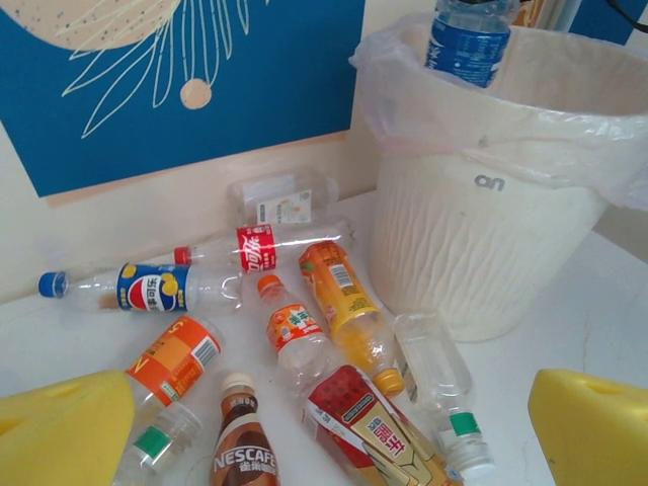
Relative to my fingers, the liner @ 527,143 is on my right.
